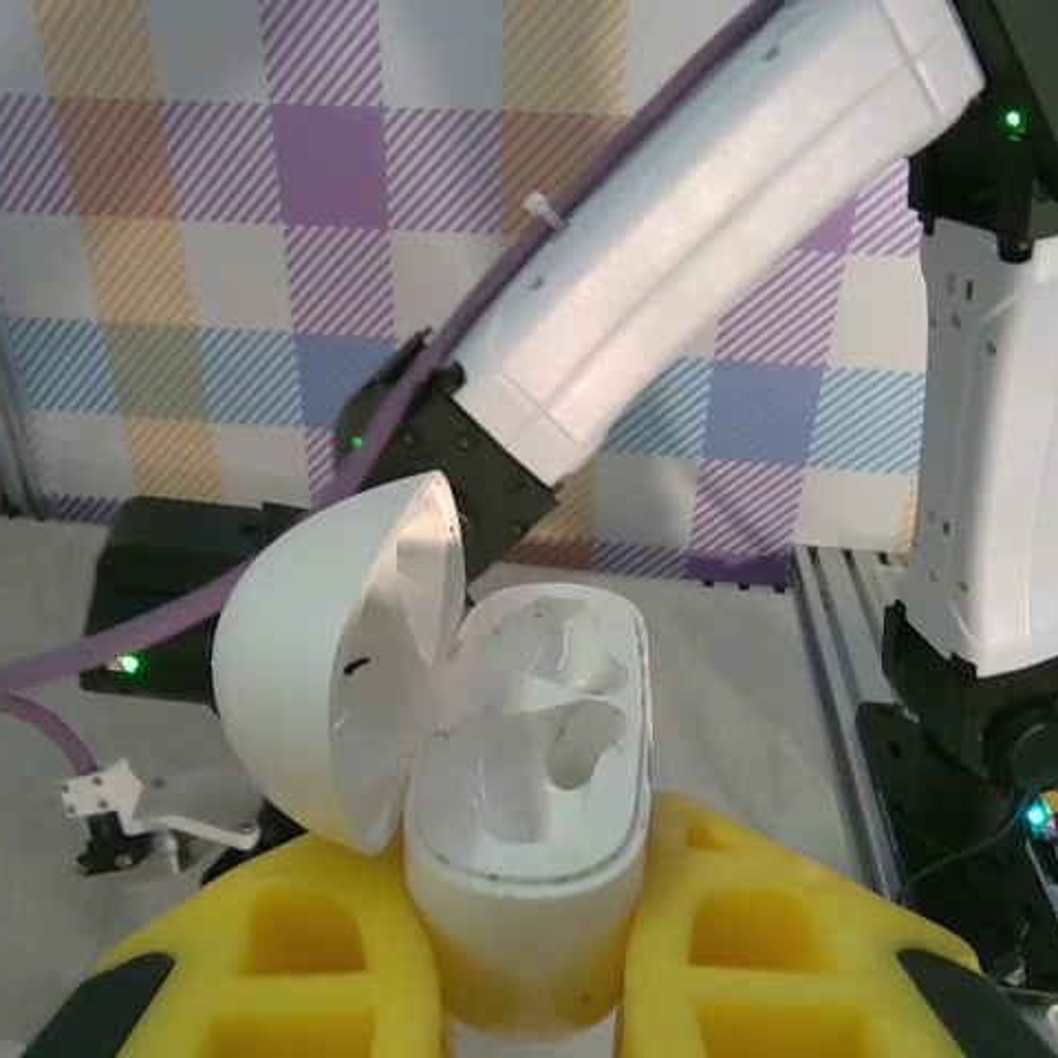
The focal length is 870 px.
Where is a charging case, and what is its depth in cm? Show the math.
Pixel: (486, 732)
Opposite edges: (301, 525), (630, 914)
Apparent size = √((630 − 301)² + (914 − 525)²) = 509 px
Real size ≈ 4.3 cm
Depth = focal length × real size / apparent size = 870 × 4.3 / 509 = 7.3 cm
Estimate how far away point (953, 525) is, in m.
0.361
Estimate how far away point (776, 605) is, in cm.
68.2
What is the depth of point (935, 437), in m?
0.359
